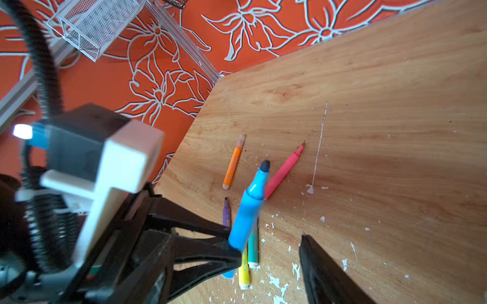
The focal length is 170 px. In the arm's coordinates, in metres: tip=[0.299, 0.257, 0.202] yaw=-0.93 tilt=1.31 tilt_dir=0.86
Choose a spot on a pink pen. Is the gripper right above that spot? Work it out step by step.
Pink pen: at (284, 169)
Where the gripper would land: (335, 283)
Offset right in the picture ~ -0.021 m
Offset up in the picture ~ 0.156 m
Picture right, in the arm's axes = (cos(yaw), sin(yaw)) = (cos(-0.93), sin(-0.93)) = (0.598, -0.802)
Picture up, in the arm's axes = (-sin(yaw), cos(yaw)) = (0.802, 0.598)
Move = offset right * picture right + offset up * picture up = -0.021 * (0.598, -0.802) + 0.156 * (0.802, 0.598) = (0.113, 0.110) m
Target = tip + move = (0.299, 0.257) + (0.113, 0.110) = (0.412, 0.367) m
Distance to move = sqrt(0.113**2 + 0.110**2) = 0.158 m
Lined up (within 0.02 m)? 0.158 >= 0.02, so no
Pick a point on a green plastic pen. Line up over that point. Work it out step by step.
Green plastic pen: at (256, 261)
Where the gripper would land: (335, 283)
Offset right in the picture ~ -0.102 m
Offset up in the picture ~ 0.034 m
Picture right, in the arm's axes = (cos(yaw), sin(yaw)) = (cos(-0.93), sin(-0.93)) = (0.598, -0.802)
Picture up, in the arm's axes = (-sin(yaw), cos(yaw)) = (0.802, 0.598)
Move = offset right * picture right + offset up * picture up = -0.102 * (0.598, -0.802) + 0.034 * (0.802, 0.598) = (-0.034, 0.102) m
Target = tip + move = (0.299, 0.257) + (-0.034, 0.102) = (0.265, 0.359) m
Distance to move = sqrt((-0.034)**2 + 0.102**2) = 0.108 m
Lined up before moving (within 0.02 m)? 0.108 >= 0.02, so no
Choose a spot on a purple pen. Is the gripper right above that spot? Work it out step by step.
Purple pen: at (227, 214)
Where the gripper would land: (335, 283)
Offset right in the picture ~ -0.161 m
Offset up in the picture ~ 0.117 m
Picture right, in the arm's axes = (cos(yaw), sin(yaw)) = (cos(-0.93), sin(-0.93)) = (0.598, -0.802)
Picture up, in the arm's axes = (-sin(yaw), cos(yaw)) = (0.802, 0.598)
Move = offset right * picture right + offset up * picture up = -0.161 * (0.598, -0.802) + 0.117 * (0.802, 0.598) = (-0.002, 0.199) m
Target = tip + move = (0.299, 0.257) + (-0.002, 0.199) = (0.297, 0.456) m
Distance to move = sqrt((-0.002)**2 + 0.199**2) = 0.199 m
Lined up (within 0.02 m)? 0.199 >= 0.02, so no
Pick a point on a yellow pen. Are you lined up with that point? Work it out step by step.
Yellow pen: at (244, 280)
Where the gripper would land: (335, 283)
Offset right in the picture ~ -0.123 m
Offset up in the picture ~ 0.013 m
Picture right, in the arm's axes = (cos(yaw), sin(yaw)) = (cos(-0.93), sin(-0.93)) = (0.598, -0.802)
Picture up, in the arm's axes = (-sin(yaw), cos(yaw)) = (0.802, 0.598)
Move = offset right * picture right + offset up * picture up = -0.123 * (0.598, -0.802) + 0.013 * (0.802, 0.598) = (-0.063, 0.106) m
Target = tip + move = (0.299, 0.257) + (-0.063, 0.106) = (0.236, 0.363) m
Distance to move = sqrt((-0.063)**2 + 0.106**2) = 0.123 m
Lined up (within 0.02 m)? 0.123 >= 0.02, so no
